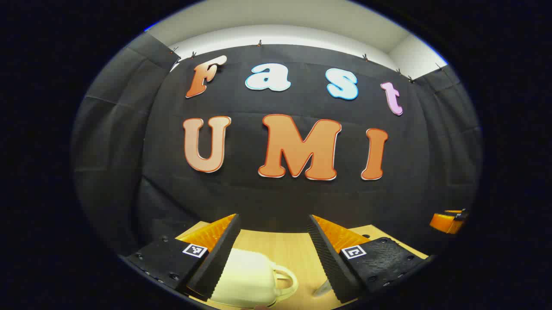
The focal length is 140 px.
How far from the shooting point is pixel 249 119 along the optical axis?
0.58 m

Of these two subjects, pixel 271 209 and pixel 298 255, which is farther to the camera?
pixel 271 209

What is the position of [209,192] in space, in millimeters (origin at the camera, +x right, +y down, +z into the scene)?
(-342, 206, 639)

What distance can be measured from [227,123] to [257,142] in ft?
0.57

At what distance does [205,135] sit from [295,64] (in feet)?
2.00

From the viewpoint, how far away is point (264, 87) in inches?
22.17

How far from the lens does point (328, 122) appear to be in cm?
57.0

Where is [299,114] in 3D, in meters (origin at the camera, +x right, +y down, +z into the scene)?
(0.103, -0.216, 0.575)

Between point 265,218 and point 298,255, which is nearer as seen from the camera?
point 298,255

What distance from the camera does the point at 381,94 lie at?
525mm

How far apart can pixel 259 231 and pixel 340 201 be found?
0.48 m

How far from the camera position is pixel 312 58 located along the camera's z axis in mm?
538

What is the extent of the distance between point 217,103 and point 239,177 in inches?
16.45

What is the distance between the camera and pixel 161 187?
2.048 ft

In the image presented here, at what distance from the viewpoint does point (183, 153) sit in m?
0.62

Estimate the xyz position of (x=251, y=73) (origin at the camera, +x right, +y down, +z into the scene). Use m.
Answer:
(-0.121, -0.477, 0.560)

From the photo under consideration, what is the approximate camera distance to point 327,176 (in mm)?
598

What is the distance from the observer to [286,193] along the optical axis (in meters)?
0.63

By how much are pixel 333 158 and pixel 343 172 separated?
95mm

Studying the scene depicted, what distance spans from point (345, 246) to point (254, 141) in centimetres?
56.4
